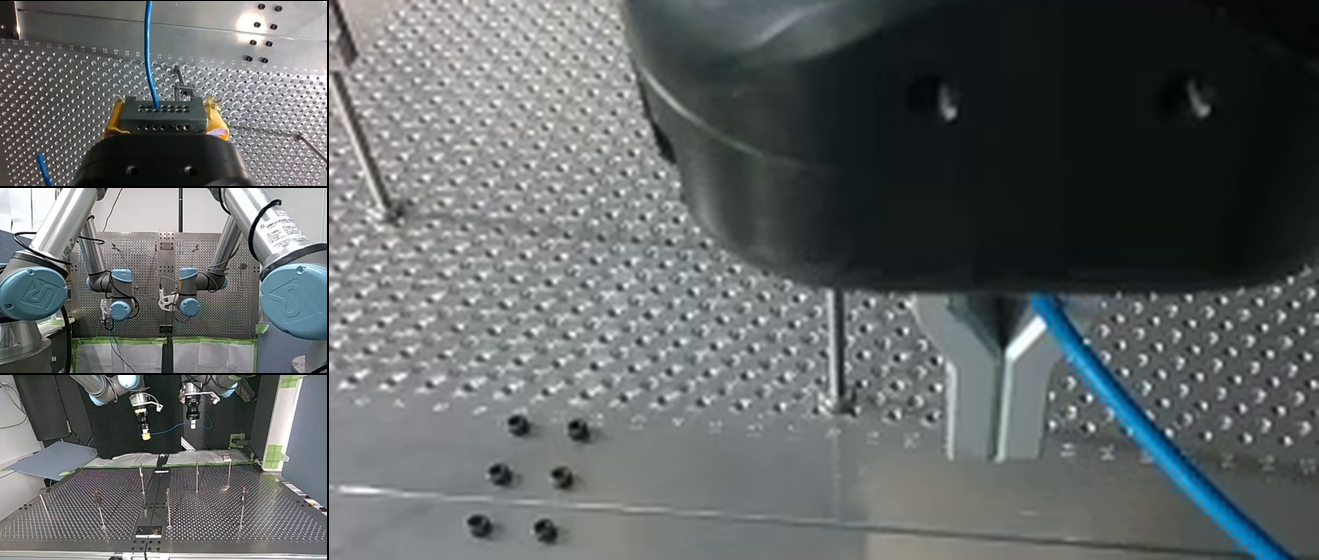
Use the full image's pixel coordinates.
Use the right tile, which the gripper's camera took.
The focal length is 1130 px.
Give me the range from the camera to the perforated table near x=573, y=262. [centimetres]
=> It's about 66.9 centimetres away.
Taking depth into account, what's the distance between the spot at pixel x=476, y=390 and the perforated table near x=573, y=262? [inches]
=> It comes to 4.0 inches.
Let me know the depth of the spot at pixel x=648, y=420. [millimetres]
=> Somewhere near 583 millimetres.
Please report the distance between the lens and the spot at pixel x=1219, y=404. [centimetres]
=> The camera is 57.9 centimetres from the spot at pixel x=1219, y=404.
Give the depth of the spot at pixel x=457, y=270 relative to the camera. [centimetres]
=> It's 66.8 centimetres away.
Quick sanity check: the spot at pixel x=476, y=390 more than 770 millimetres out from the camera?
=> no
